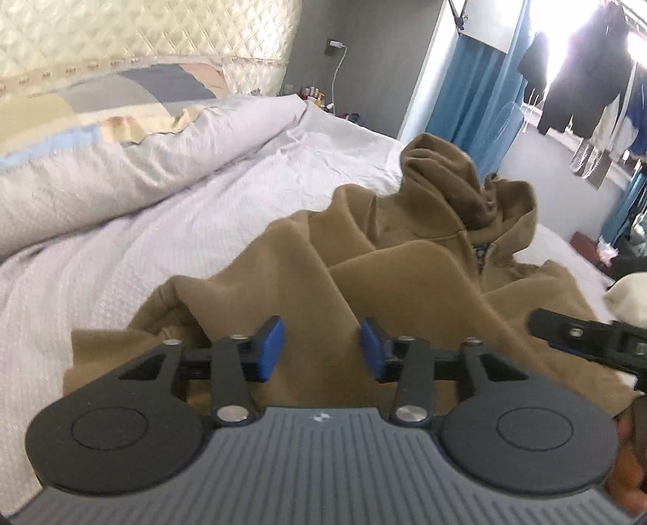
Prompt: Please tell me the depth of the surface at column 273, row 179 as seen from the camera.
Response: 47.5 centimetres

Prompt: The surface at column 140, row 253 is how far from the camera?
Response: 24.4 centimetres

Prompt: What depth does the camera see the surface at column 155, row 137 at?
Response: 31.8 centimetres

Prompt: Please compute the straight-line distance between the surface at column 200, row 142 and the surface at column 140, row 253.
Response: 19.3 centimetres

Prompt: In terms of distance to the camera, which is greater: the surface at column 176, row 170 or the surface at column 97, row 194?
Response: the surface at column 176, row 170

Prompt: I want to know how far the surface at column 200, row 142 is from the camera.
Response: 36.5 centimetres

